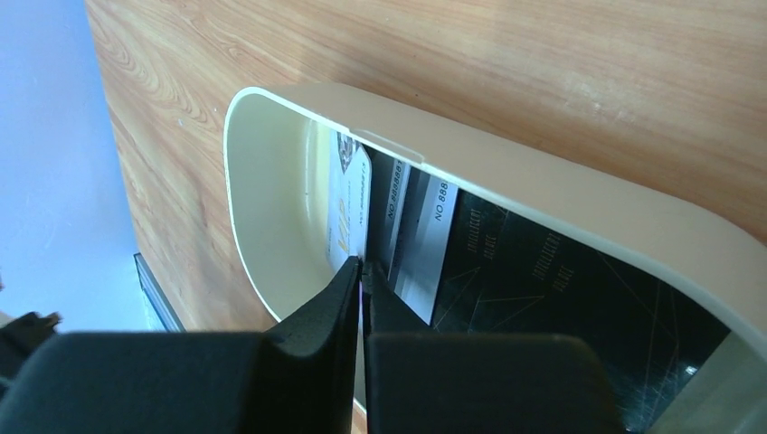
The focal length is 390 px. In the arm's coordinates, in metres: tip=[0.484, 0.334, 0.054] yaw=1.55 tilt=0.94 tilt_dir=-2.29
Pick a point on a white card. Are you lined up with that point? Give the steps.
White card: at (348, 212)
Going straight down, the gripper lands at: (406, 248)
Error right in the image ~ -0.017 m
Error up in the image ~ 0.016 m
Image right, in the arm's axes = (cos(yaw), sin(yaw)) = (cos(1.55), sin(1.55)) = (0.021, 1.000)
Image up, in the arm's axes = (-sin(yaw), cos(yaw)) = (-1.000, 0.021)
Move = error right * image right + error up * image up = -0.017 * (0.021, 1.000) + 0.016 * (-1.000, 0.021) = (-0.016, -0.017) m
Goal = tip + move = (0.484, 0.334) + (-0.016, -0.017) = (0.468, 0.317) m
Distance to move = sqrt((-0.016)**2 + (-0.017)**2) = 0.023 m
Lined up (within 0.02 m)? 0.023 >= 0.02, so no
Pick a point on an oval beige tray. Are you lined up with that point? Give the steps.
Oval beige tray: at (561, 185)
Going straight down, the gripper lands at: (406, 248)
Error right in the image ~ 0.069 m
Error up in the image ~ 0.045 m
Image right, in the arm's axes = (cos(yaw), sin(yaw)) = (cos(1.55), sin(1.55)) = (0.021, 1.000)
Image up, in the arm's axes = (-sin(yaw), cos(yaw)) = (-1.000, 0.021)
Move = error right * image right + error up * image up = 0.069 * (0.021, 1.000) + 0.045 * (-1.000, 0.021) = (-0.044, 0.070) m
Goal = tip + move = (0.484, 0.334) + (-0.044, 0.070) = (0.440, 0.404) m
Distance to move = sqrt((-0.044)**2 + 0.070**2) = 0.083 m
Lined up (within 0.02 m)? 0.083 >= 0.02, so no
